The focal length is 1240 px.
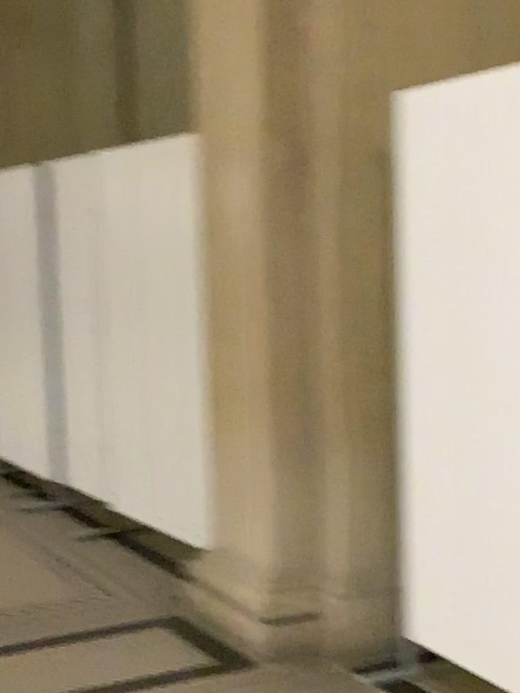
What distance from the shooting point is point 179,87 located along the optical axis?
4.90 m

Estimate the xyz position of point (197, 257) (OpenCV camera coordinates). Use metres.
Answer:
(-0.23, -0.33, 4.60)

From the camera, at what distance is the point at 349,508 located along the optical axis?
4.33m

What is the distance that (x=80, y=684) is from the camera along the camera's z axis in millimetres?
4109

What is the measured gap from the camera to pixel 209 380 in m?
4.56

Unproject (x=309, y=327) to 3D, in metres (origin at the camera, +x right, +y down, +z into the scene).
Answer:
(0.17, -0.06, 4.36)

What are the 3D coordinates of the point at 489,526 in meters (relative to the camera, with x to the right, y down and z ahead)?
(0.67, 0.53, 3.62)

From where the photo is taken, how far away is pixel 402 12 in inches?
171

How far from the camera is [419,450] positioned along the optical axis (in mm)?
3942

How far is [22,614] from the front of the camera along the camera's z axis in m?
4.85

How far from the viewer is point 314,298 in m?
4.33

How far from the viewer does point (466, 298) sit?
366cm
